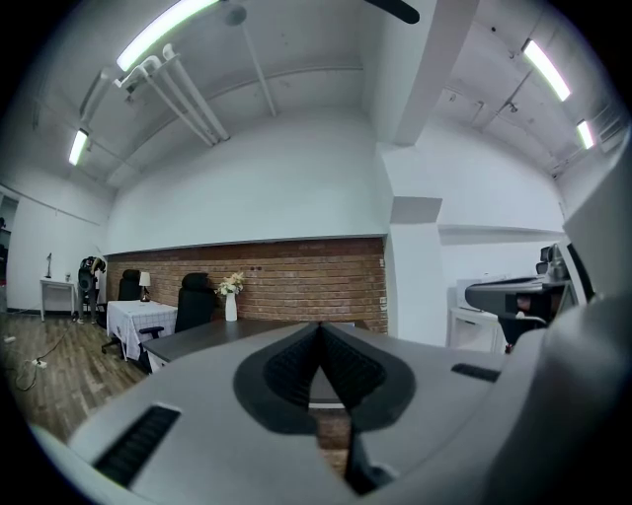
Prompt: What's the range from the camera to point (249, 307)?
Response: 1.19m

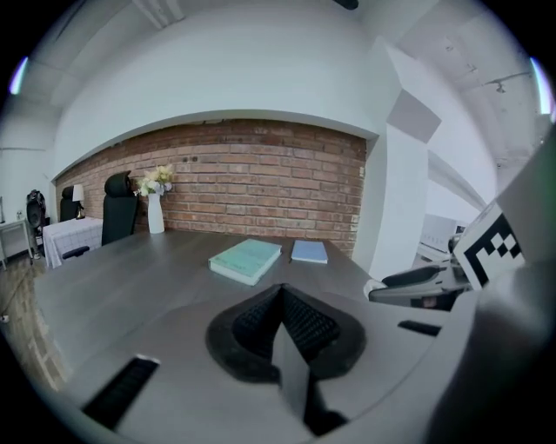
Prompt: What's the range from the camera to point (371, 164)?
Response: 0.66m

